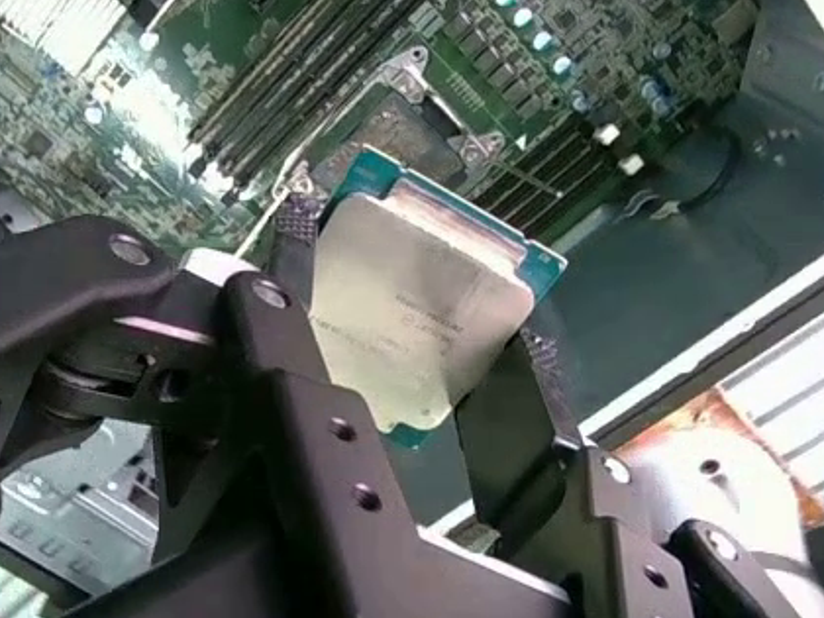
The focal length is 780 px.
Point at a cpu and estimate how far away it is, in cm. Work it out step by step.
Location: (416, 322)
Endpoints: (315, 250), (495, 358)
Size in the image = √((495 - 315)² + (358 - 250)²) = 210 px
Physical size ≈ 4.1 cm
Depth = focal length × physical size / size in the image = 780 × 4.1 / 210 = 15.2 cm
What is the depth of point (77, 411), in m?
0.10
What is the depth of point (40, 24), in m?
0.35
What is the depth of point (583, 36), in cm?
35.2
